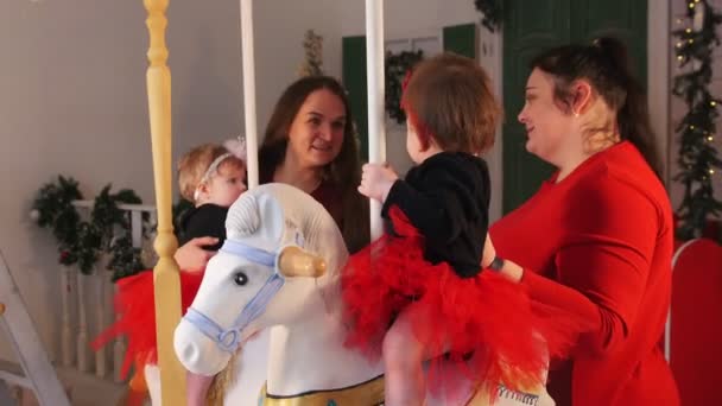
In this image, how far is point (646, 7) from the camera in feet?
13.1

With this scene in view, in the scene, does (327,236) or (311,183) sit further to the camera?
(311,183)

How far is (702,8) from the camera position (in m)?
3.38

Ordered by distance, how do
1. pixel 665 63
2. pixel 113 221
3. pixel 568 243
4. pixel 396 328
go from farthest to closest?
pixel 665 63, pixel 113 221, pixel 568 243, pixel 396 328

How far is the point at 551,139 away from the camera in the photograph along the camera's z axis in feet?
4.51

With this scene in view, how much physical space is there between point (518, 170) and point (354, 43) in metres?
1.41

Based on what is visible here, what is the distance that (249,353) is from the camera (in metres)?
1.09

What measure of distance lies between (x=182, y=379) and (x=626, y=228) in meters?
0.74

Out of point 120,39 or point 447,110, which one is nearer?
point 447,110

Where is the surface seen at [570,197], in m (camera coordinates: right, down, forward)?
(0.37, -0.01, 1.32)

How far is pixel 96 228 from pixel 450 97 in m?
2.68

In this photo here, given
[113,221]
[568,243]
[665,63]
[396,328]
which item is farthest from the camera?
[665,63]

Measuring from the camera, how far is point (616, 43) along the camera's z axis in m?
1.35

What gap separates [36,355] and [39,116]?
4.76 ft

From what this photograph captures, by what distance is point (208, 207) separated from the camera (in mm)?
1471

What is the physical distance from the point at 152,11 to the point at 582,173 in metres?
0.77

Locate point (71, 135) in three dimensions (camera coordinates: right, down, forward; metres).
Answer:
(-1.34, -0.31, 3.51)

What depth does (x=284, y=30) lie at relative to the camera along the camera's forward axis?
15.3 ft

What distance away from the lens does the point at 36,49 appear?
3.35 meters

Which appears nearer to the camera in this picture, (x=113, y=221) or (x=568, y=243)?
(x=568, y=243)

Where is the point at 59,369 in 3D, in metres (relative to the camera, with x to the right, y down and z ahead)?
(-1.34, 0.74, 3.36)

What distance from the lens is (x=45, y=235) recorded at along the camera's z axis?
340 centimetres

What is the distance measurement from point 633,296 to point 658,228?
168 mm
